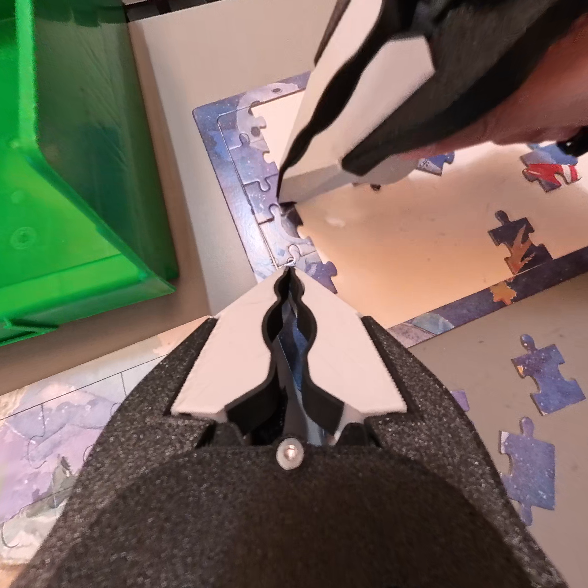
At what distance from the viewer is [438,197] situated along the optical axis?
16.7cm

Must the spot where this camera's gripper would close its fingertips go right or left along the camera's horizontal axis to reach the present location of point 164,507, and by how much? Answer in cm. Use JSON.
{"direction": "left", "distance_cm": 2.3}

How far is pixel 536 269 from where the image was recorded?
0.507 ft

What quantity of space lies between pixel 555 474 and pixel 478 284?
106 millimetres

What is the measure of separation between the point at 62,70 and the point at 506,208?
0.233 meters

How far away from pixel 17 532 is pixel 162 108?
0.272 metres

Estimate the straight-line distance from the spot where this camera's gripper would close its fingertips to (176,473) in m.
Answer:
0.118

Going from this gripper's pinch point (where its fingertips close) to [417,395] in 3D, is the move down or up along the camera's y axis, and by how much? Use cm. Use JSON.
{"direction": "down", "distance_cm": 4.2}

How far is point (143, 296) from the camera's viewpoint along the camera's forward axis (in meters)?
0.124

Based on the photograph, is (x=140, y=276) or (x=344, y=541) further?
(x=140, y=276)

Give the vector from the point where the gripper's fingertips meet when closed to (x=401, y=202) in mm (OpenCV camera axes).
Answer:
(73, -47, 14)

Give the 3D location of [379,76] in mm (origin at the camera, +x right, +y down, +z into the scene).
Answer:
(30, -77, 87)

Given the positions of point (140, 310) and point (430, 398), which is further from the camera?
point (140, 310)

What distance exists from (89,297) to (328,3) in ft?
0.962

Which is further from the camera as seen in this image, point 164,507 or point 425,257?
point 425,257

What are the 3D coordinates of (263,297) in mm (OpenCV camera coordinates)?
(-13, 1, 107)

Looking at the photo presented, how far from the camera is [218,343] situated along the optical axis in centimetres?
8.3

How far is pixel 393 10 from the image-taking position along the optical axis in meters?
0.088

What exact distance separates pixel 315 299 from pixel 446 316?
9.4cm

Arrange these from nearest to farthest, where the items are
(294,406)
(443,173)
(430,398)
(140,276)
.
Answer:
(430,398)
(140,276)
(294,406)
(443,173)

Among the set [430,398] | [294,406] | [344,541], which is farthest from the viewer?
[294,406]

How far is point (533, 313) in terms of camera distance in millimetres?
149

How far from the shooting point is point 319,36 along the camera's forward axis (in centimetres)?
20.1

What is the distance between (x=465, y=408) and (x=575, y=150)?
14.8 cm

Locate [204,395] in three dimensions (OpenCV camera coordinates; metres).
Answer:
(-0.024, 0.028, 0.067)

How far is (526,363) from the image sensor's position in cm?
14.1

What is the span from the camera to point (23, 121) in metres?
0.060
